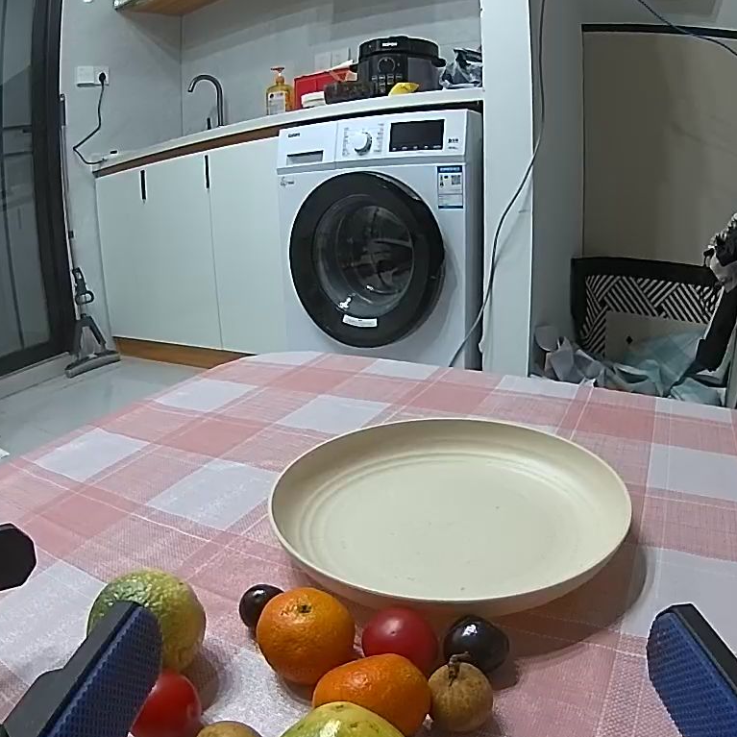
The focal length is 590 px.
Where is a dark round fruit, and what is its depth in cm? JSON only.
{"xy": [476, 639], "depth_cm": 21.7}
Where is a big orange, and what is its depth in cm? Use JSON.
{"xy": [306, 630], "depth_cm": 21.0}
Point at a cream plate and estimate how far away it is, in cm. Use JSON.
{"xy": [486, 518], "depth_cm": 32.7}
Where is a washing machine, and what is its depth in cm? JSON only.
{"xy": [380, 197], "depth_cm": 147.9}
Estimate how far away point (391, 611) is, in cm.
22.8
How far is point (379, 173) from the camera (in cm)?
146.6
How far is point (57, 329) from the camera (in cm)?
243.9
